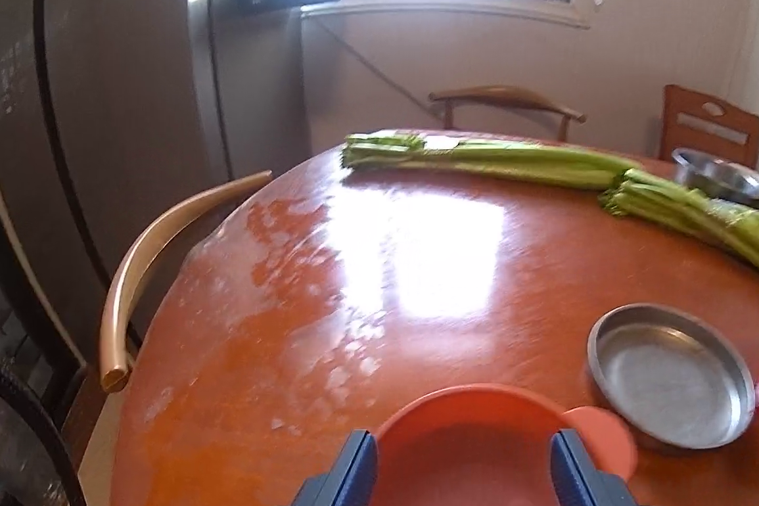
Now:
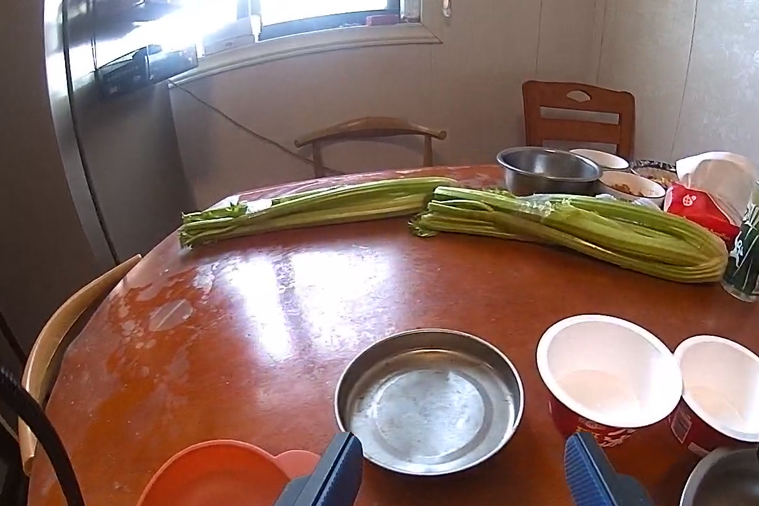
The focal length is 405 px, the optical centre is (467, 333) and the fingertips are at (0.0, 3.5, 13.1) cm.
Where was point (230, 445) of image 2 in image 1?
[514, 394]
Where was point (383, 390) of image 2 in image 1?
[620, 358]
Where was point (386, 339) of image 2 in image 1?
[623, 308]
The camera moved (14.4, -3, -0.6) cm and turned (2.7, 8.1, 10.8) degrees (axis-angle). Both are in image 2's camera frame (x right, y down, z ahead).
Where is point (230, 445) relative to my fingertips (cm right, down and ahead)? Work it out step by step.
Same point in image 1: (514, 394)
Lens distortion: too large to triangulate
Estimated depth ≈ 21.1 cm
Right of the camera ≈ -14.6 cm
Down from the camera ≈ 6.8 cm
From the fingertips = (right, down, depth) - fingertips = (-14.6, 6.8, 21.1) - (0.0, 3.5, 13.1) = (-14.6, 3.3, 8.0) cm
Is that point where the fingertips would close? no
